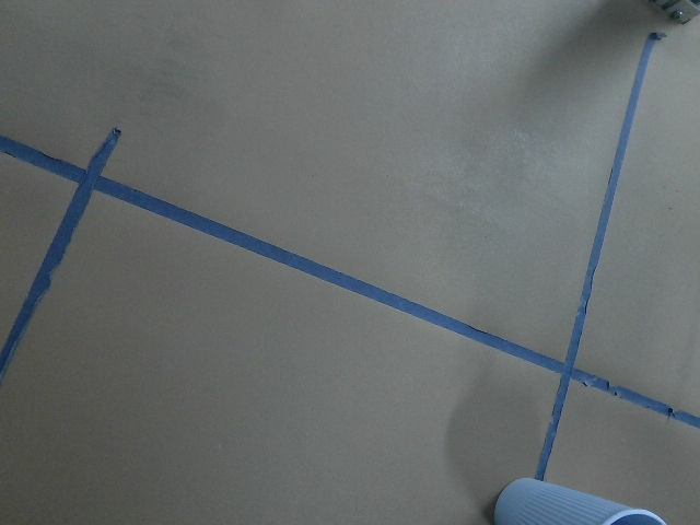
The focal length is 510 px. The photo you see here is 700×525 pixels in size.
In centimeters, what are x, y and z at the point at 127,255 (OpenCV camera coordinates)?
(-14.4, -0.7, 32.9)

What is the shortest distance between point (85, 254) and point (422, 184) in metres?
0.245

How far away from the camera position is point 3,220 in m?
0.307

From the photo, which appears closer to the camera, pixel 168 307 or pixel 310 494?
pixel 168 307

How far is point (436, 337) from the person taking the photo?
39.8 cm

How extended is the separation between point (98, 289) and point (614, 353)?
1.383 feet

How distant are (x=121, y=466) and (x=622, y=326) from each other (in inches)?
16.57

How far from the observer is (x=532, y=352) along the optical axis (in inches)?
16.77

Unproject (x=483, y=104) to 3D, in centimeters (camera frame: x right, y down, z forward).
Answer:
(11.2, -13.5, 42.7)

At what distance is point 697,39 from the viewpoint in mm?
520

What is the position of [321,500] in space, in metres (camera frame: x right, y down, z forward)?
(-0.021, 0.166, 0.359)

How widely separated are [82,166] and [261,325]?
154 millimetres

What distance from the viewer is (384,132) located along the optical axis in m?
0.395

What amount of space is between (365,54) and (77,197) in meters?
0.232

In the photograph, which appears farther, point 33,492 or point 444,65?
point 444,65

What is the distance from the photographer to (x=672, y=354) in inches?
18.81

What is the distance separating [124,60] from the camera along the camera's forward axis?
336 mm

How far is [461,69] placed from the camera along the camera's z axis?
42.2cm

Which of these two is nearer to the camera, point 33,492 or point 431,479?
point 33,492

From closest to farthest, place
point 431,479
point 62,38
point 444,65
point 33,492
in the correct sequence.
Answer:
point 33,492 → point 62,38 → point 431,479 → point 444,65

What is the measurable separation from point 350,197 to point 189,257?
124 mm

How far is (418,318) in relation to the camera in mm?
393

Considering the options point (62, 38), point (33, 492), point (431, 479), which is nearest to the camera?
point (33, 492)
